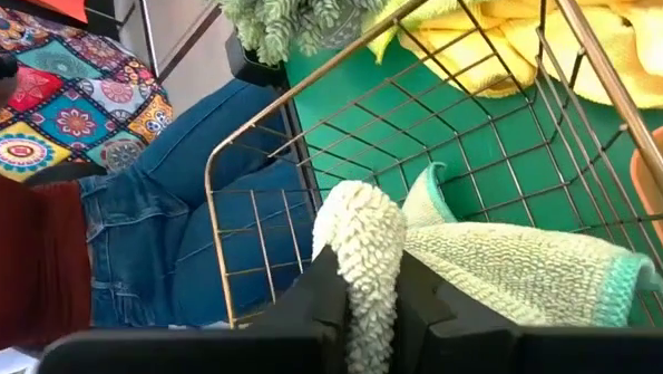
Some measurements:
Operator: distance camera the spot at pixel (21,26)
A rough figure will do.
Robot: 194 cm
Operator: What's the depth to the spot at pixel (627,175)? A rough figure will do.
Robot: 20 cm
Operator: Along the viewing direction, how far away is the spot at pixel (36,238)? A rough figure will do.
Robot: 51 cm
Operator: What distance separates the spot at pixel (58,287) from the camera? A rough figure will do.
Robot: 52 cm
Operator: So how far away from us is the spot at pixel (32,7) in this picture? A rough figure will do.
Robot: 207 cm
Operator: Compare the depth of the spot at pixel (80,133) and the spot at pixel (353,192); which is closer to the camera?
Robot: The spot at pixel (353,192)
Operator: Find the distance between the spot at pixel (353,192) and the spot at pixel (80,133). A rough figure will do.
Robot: 206 cm
